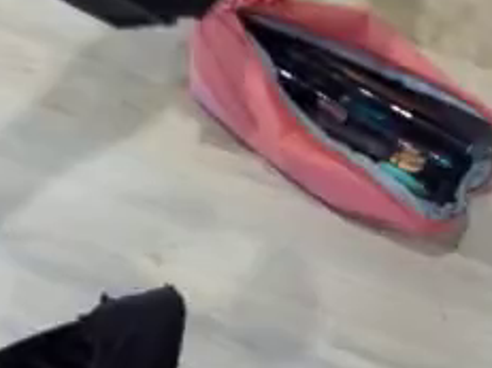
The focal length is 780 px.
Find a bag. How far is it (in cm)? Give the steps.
Pixel: (320, 88)
Endpoints: (285, 174), (401, 35)
Apparent size = √((401 − 285)² + (174 − 35)²) = 181 px
Real size ≈ 11.7 cm
Depth = focal length × real size / apparent size = 780 × 11.7 / 181 = 50.4 cm
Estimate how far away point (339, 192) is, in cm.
50.9
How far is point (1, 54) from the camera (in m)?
0.575
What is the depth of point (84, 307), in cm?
53.5
